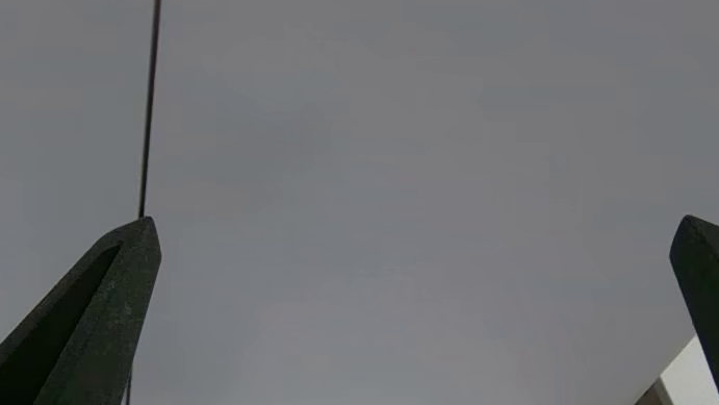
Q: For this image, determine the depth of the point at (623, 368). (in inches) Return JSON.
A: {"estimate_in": 21.1}
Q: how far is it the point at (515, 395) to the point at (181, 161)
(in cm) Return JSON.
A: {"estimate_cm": 33.4}
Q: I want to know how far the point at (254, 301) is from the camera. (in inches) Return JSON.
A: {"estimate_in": 18.4}
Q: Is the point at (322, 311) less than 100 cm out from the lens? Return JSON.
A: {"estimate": true}
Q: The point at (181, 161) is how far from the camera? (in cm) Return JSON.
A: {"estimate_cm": 39.5}
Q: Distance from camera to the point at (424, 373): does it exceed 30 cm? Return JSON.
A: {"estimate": true}
